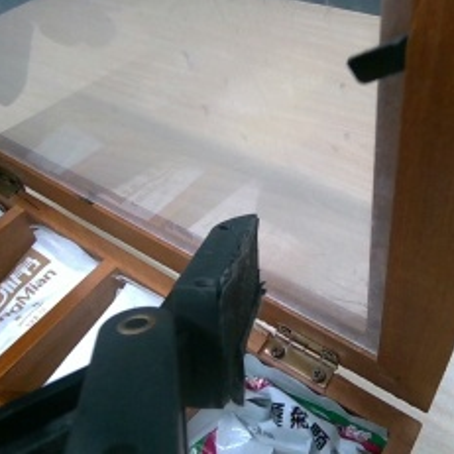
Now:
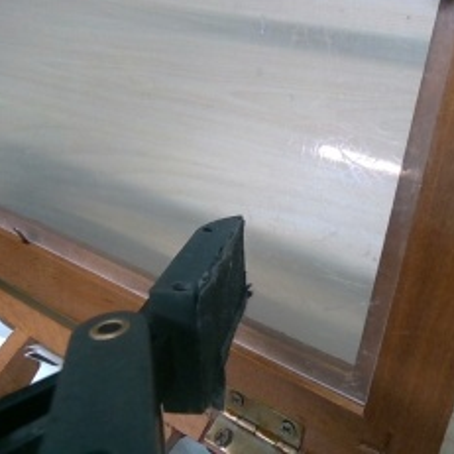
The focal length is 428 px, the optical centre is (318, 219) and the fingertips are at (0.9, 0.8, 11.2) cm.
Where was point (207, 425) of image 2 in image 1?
[265, 342]
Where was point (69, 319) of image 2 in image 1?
[144, 260]
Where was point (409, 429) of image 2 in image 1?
[413, 375]
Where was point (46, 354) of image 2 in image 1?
[131, 281]
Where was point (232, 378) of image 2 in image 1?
[277, 318]
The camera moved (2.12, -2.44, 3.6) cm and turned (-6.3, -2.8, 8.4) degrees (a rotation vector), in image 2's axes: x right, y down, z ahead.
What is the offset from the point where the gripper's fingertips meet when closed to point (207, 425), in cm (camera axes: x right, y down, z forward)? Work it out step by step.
Match in image 1: (265, 342)
Lens distortion: small
With the camera's turn undone = (265, 342) rotated by (6.3, 2.8, -8.4) degrees = (302, 297)
Disparity in y = 297 - 425 = -128 px
Pixels from centre = 297 - 219 = 78 px
Depth = (focal length × move down - pixels from centre × move ahead) / disparity = (428 × (-2.44) - 78 × 3.6) / (-128) = (-1044.32 - 280.8) / (-128) = -1325.12 / (-128) = 10.4 cm
Right of the camera = (x - centre x) × depth / focal length = (207 - 318) × 10.4 / 428 = -2.7 cm
Down from the camera = (y - centre y) × depth / focal length = (425 - 219) × 10.4 / 428 = 5.0 cm
From the fingertips = (right, down, depth) - fingertips = (-2.7, 5.0, 10.4) - (0.9, 0.8, 11.2) = (-3.6, 4.2, -0.8) cm
Would the fingertips close on that exact spot? no
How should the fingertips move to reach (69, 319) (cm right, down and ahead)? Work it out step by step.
Match in image 1: (144, 260)
Lens distortion: small
With the camera's turn undone = (144, 260) rotated by (6.3, 2.8, -8.4) degrees = (173, 235)
Disparity in x = 173 - 69 = 104 px
Pixels from centre = 173 - 318 = -145 px
Depth = (focal length × move right - pixels from centre × move ahead) / disparity = (428 × 2.12 - (-145) × 3.6) / 104 = (907.36 - (-522)) / 104 = 1429.36 / 104 = 13.7 cm
Right of the camera = (x - centre x) × depth / focal length = (69 - 318) × 13.7 / 428 = -8.0 cm
Down from the camera = (y - centre y) × depth / focal length = (319 - 219) × 13.7 / 428 = 3.2 cm
From the fingertips = (right, down, depth) - fingertips = (-8.0, 3.2, 13.7) - (0.9, 0.8, 11.2) = (-8.9, 2.4, 2.5) cm
Would the fingertips close on that exact spot? no
